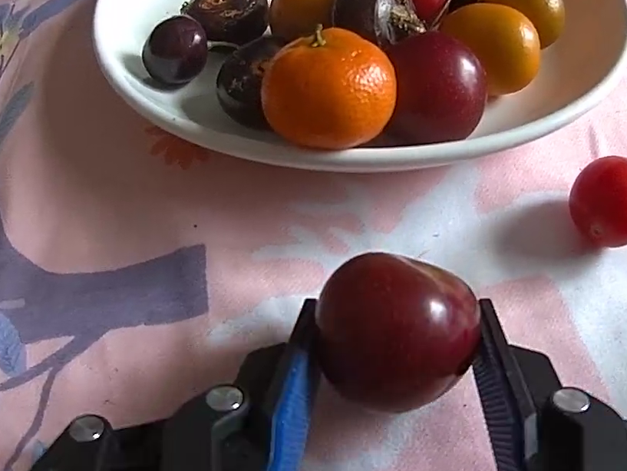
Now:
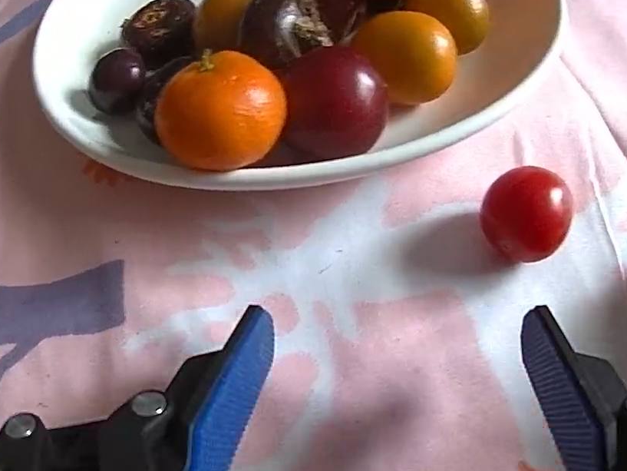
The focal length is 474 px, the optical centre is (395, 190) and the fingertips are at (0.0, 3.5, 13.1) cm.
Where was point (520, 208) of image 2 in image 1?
[612, 194]
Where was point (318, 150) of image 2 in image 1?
[419, 134]
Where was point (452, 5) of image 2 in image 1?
[533, 1]
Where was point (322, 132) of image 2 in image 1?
[426, 116]
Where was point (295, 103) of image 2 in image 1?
[402, 86]
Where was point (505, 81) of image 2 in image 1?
[585, 76]
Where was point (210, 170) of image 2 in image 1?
[319, 149]
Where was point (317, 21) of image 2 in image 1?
[410, 10]
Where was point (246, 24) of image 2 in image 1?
[339, 10]
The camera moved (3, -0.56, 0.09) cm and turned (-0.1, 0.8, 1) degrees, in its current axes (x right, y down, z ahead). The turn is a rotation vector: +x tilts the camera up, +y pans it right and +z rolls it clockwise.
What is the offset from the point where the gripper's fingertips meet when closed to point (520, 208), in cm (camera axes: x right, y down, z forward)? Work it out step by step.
Match in image 1: (612, 194)
Lens distortion: too large to triangulate
Depth ≈ 14.2 cm
Right of the camera = (x - centre x) * depth / focal length = (520 - 395) * 14.2 / 474 = 3.7 cm
Down from the camera = (y - centre y) * depth / focal length = (208 - 190) * 14.2 / 474 = 0.5 cm
From the fingertips = (right, down, depth) - fingertips = (3.7, 0.5, 14.2) - (0.0, 3.5, 13.1) = (3.7, -3.0, 1.1) cm
Between the fingers? no
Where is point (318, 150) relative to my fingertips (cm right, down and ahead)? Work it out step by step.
Match in image 1: (419, 134)
Lens distortion: small
Corrected for the turn = (419, 134) rotated by (0.1, -0.8, -1) degrees = (411, 133)
Parallax in x = 411 - 318 = 93 px
Pixels from centre = 411 - 395 = 16 px
Depth = (focal length * move right - pixels from centre * move ahead) / parallax = (474 * 3 - 16 * 0.09) / 93 = (1422 - 1.44) / 93 = 1420.56 / 93 = 15.3 cm
Right of the camera = (x - centre x) * depth / focal length = (318 - 395) * 15.3 / 474 = -2.5 cm
Down from the camera = (y - centre y) * depth / focal length = (150 - 190) * 15.3 / 474 = -1.3 cm
From the fingertips = (right, down, depth) - fingertips = (-2.5, -1.3, 15.3) - (0.0, 3.5, 13.1) = (-2.5, -4.8, 2.2) cm
Between the fingers? no
